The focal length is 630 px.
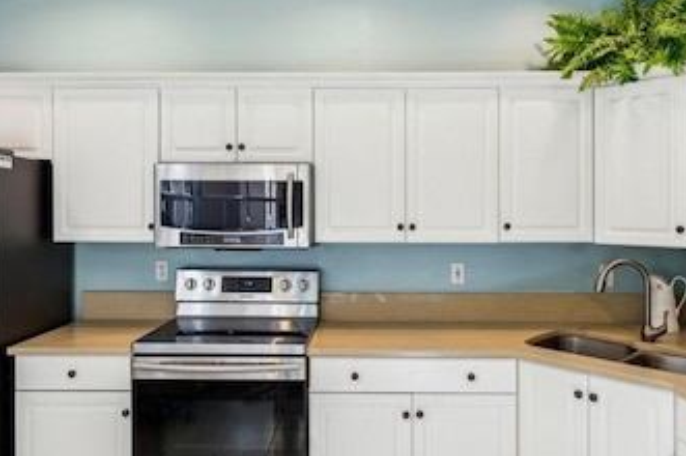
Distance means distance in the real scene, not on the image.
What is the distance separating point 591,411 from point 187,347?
5.54 feet

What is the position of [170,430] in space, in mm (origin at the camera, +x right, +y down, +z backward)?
(-740, 869, -2799)

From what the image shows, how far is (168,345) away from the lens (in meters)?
2.78

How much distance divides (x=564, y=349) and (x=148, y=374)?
196cm

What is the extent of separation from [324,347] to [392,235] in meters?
0.66

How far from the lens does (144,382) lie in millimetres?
2788

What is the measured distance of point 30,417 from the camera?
289cm

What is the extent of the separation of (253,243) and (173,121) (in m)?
0.74

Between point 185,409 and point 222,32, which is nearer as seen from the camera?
point 185,409

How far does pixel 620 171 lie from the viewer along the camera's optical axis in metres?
2.90

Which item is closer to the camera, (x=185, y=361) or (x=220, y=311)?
(x=185, y=361)

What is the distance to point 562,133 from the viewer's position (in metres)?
3.06

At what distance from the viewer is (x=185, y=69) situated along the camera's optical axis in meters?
3.44

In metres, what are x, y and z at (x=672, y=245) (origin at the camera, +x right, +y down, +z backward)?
(1.44, 0.07, -2.73)

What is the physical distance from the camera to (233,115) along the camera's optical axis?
314 centimetres

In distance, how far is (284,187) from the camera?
3.04 m

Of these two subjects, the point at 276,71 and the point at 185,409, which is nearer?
the point at 185,409

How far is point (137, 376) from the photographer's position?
2.79 m

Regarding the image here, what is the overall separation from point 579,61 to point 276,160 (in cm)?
150

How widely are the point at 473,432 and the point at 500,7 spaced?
2.17 m

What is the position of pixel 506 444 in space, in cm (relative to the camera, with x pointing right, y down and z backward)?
(72, 94, -280)
